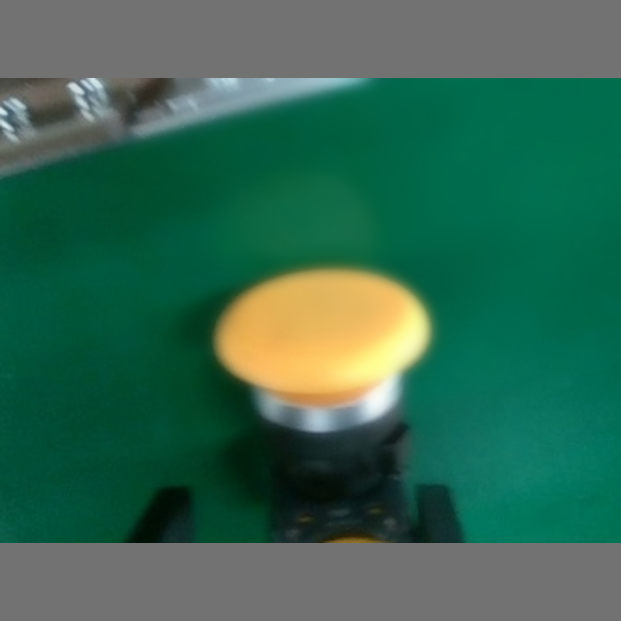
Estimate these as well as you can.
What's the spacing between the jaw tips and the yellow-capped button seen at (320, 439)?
about 3.7 cm
